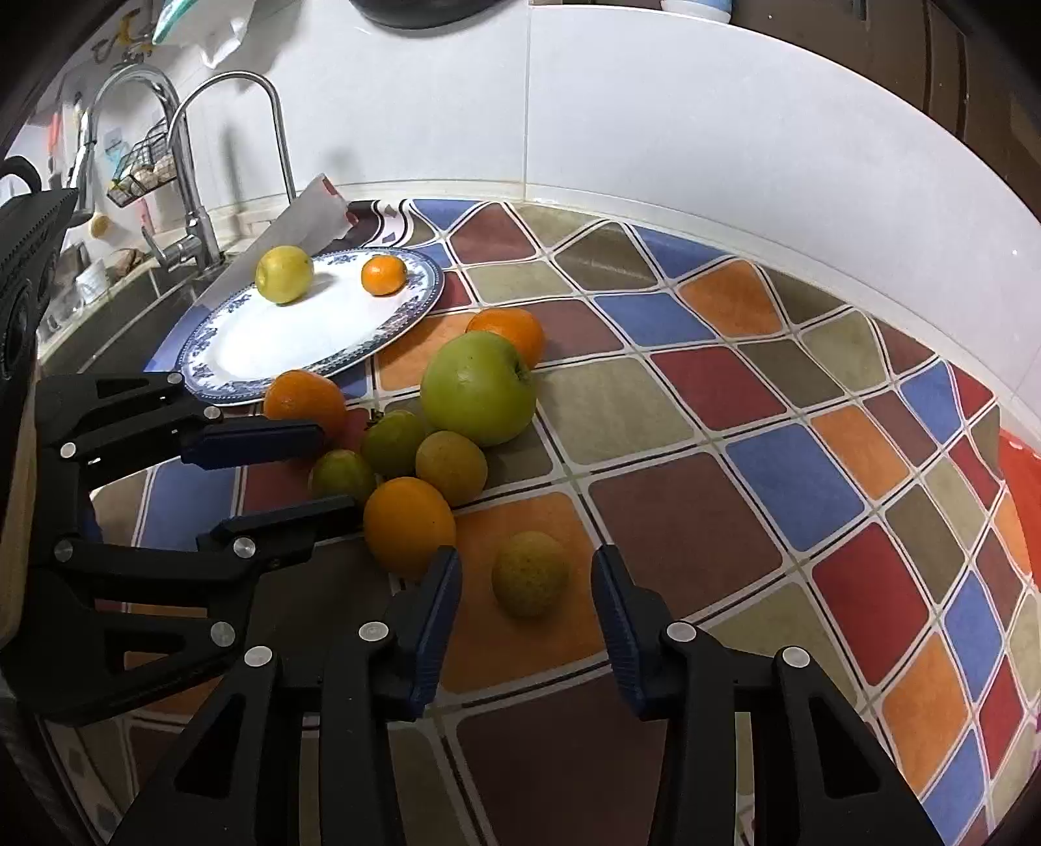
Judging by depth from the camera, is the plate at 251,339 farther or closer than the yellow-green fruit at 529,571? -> Farther
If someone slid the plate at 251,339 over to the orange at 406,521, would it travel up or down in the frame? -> Down
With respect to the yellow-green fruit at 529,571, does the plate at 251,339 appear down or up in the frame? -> Up
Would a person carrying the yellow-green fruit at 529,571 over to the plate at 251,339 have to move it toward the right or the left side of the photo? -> Left
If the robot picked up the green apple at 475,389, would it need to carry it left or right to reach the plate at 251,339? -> Left
